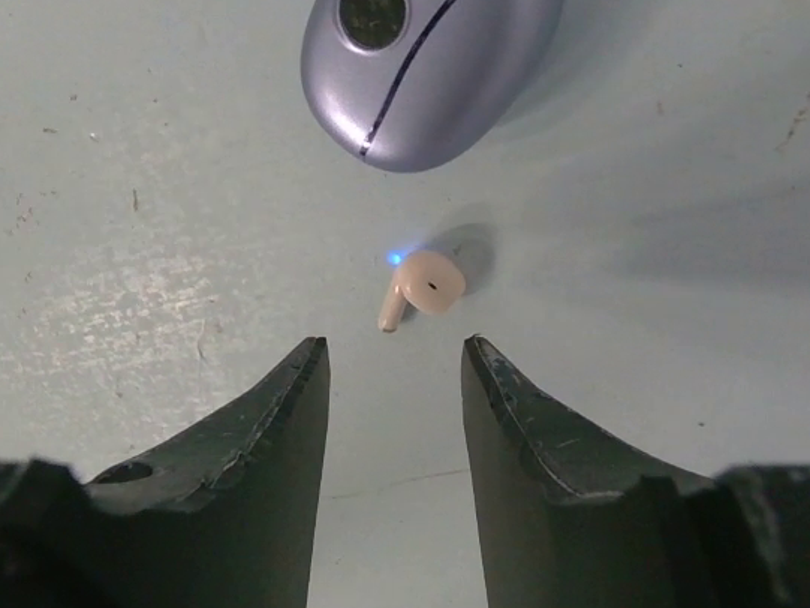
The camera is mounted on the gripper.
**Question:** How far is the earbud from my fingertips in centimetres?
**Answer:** about 2.6 cm

